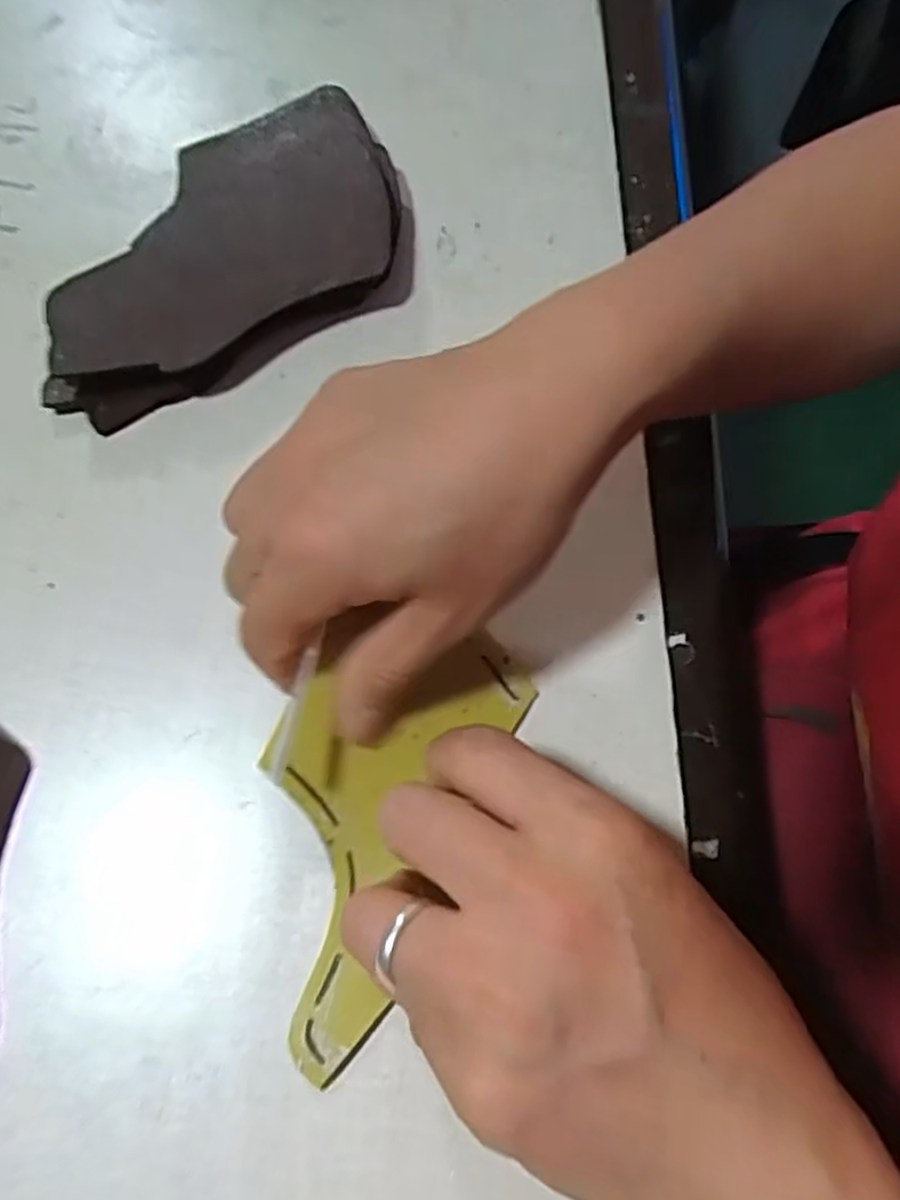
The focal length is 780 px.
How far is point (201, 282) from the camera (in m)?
0.307
